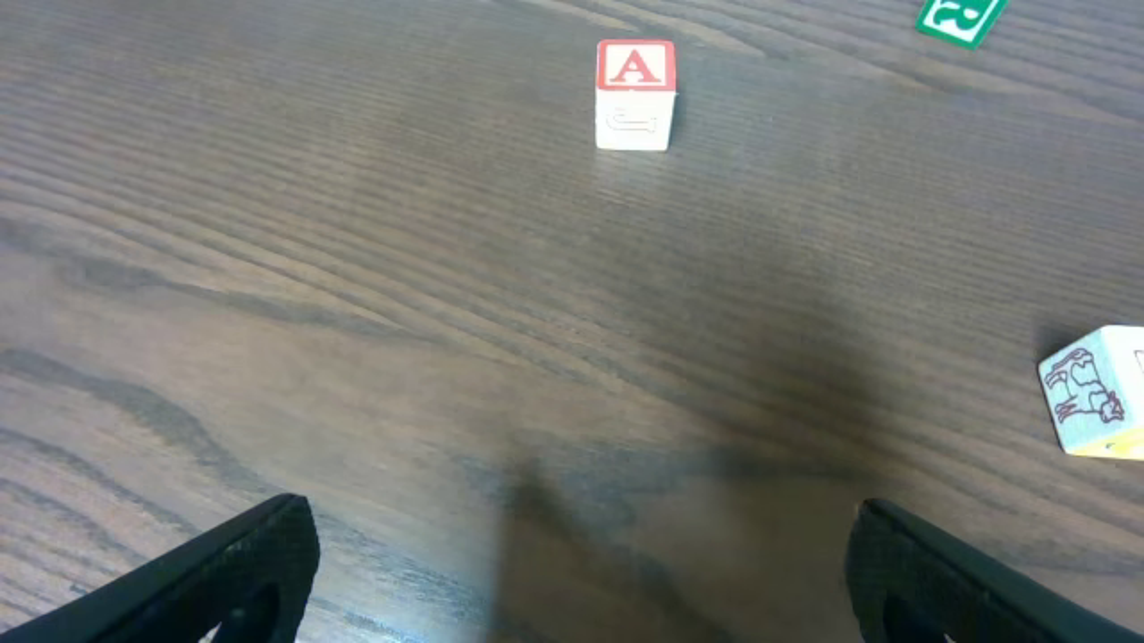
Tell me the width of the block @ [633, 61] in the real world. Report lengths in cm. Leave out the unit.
2.9
